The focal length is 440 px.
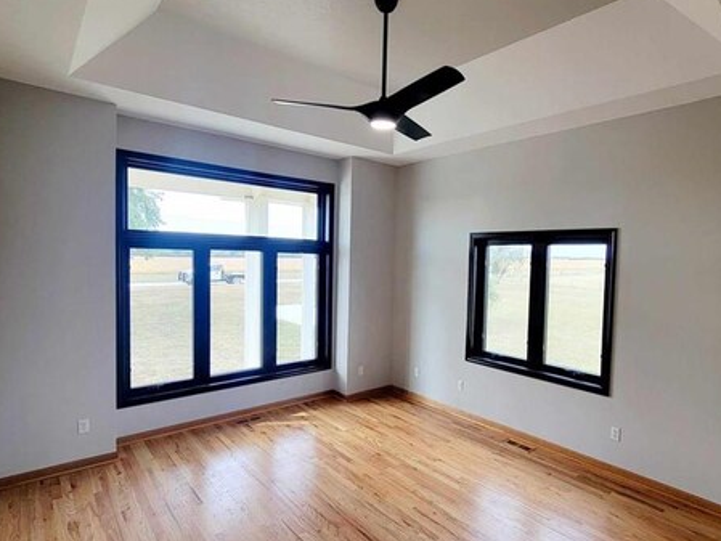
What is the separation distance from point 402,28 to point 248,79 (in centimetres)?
135

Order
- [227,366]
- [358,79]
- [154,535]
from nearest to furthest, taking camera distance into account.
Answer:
[154,535], [358,79], [227,366]

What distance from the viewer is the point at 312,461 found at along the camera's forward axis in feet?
11.9

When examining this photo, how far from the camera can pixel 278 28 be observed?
3075 mm

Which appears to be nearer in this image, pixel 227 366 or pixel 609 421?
pixel 609 421

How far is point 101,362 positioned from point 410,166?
11.8 ft

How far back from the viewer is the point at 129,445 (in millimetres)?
3942

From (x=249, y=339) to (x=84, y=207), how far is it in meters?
1.96

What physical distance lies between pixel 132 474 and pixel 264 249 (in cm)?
227

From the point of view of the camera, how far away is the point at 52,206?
338cm

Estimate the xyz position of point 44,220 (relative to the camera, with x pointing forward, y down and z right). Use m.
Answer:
(3.35, -0.34, -2.17)

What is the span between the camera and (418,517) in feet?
9.20

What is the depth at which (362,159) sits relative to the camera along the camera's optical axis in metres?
5.07

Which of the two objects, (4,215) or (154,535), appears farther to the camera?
(4,215)

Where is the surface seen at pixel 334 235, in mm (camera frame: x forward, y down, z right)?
(5230, -408, -274)

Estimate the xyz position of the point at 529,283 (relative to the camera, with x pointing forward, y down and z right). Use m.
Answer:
(4.03, 0.12, 1.59)

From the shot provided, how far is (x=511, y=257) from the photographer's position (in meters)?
4.21

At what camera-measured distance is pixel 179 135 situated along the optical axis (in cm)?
412

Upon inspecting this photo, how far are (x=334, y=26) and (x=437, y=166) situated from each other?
222 cm

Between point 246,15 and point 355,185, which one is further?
point 355,185

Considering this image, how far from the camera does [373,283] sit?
5272 millimetres

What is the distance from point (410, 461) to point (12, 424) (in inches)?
112

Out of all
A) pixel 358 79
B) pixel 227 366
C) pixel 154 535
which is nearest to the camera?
pixel 154 535
